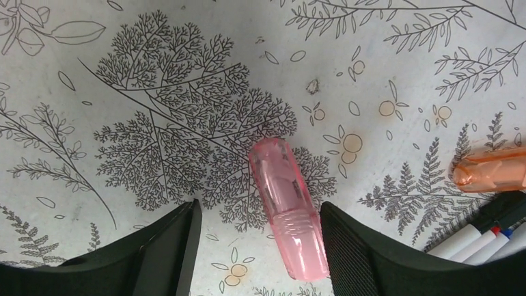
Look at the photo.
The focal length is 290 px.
> the pink highlighter at pixel (287, 205), width
A) 25 millimetres
B) 42 millimetres
A
> how long the pink highlighter at pixel (287, 205) in real life
A) 9 millimetres
B) 39 millimetres
C) 19 millimetres
D) 82 millimetres
D
> What's the depth of the orange highlighter at pixel (505, 171) in this frame?
A) 236 millimetres
B) 351 millimetres
C) 159 millimetres
C
> What depth does the camera see the pink highlighter at pixel (287, 205) at?
A) 239 millimetres
B) 149 millimetres
B
